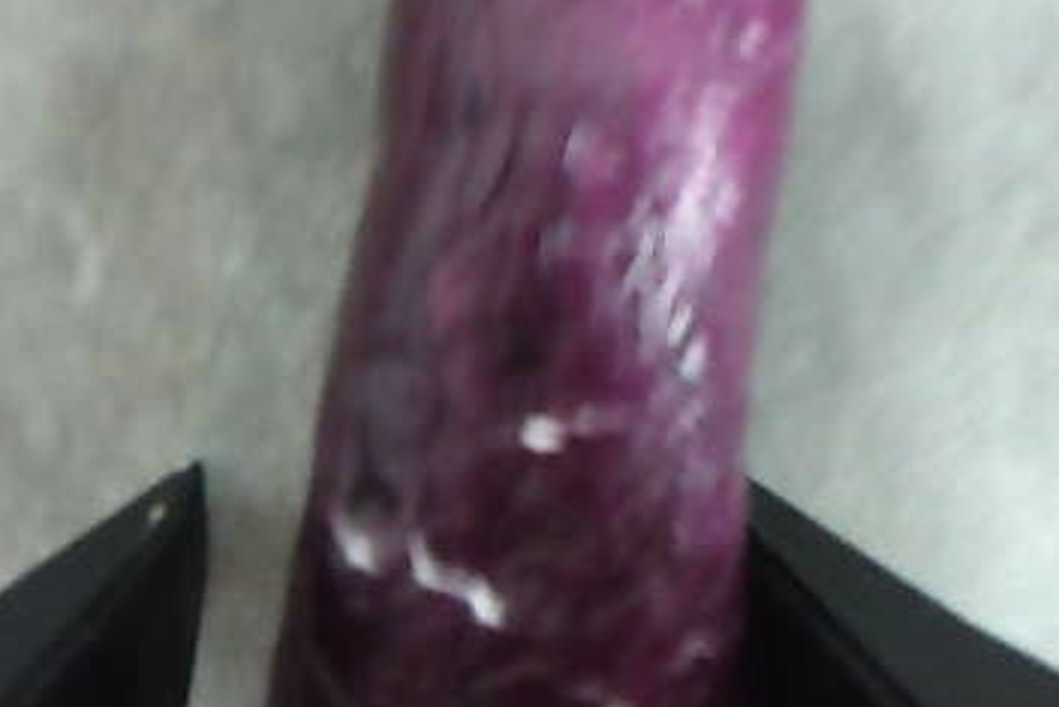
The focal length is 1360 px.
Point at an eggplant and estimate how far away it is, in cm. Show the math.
Position in the image: (579, 266)
Edges: (365, 213), (764, 251)
Size in the image = √((764 - 365)² + (251 - 213)²) = 401 px
Real size ≈ 3.1 cm
Depth = focal length × real size / size in the image = 1360 × 3.1 / 401 = 10.5 cm
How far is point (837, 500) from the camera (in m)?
0.144
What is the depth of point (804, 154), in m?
0.143
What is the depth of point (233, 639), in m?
0.143
